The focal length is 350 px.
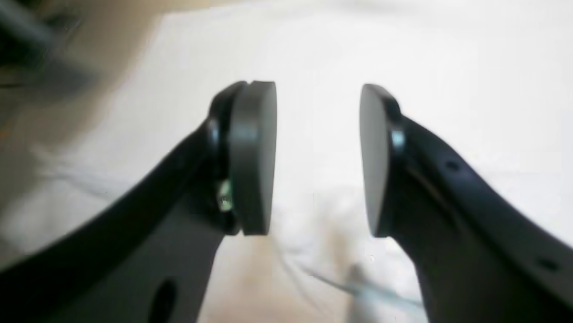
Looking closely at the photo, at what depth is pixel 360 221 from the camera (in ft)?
0.891

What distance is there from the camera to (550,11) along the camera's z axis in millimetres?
246

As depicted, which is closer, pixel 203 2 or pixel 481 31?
pixel 481 31

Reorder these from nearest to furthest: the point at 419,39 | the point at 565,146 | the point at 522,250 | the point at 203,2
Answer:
the point at 522,250 → the point at 565,146 → the point at 419,39 → the point at 203,2

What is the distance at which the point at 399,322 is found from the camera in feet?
0.759

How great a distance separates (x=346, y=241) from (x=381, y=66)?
0.161m

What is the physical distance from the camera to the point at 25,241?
20.57 inches

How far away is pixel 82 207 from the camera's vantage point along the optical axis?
0.485 m

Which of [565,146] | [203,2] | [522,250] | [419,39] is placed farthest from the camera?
[203,2]

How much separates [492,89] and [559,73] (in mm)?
43

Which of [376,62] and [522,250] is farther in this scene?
[376,62]

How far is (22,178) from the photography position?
62.4 centimetres

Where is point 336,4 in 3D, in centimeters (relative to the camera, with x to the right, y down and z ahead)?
(5.7, -17.7, 38.4)

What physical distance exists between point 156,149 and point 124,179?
0.055m

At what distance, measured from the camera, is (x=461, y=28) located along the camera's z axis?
28.5 cm

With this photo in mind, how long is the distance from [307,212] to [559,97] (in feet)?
0.667

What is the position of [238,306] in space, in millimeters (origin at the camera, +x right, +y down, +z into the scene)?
(-38, 116, 298)

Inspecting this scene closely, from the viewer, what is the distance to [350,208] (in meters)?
0.281

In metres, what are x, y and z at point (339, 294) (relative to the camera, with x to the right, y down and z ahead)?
(0.039, 0.095, 0.259)

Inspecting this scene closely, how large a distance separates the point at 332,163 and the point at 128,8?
0.634 meters

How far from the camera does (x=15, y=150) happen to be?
2.295ft

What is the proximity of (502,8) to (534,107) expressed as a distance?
3.78 inches
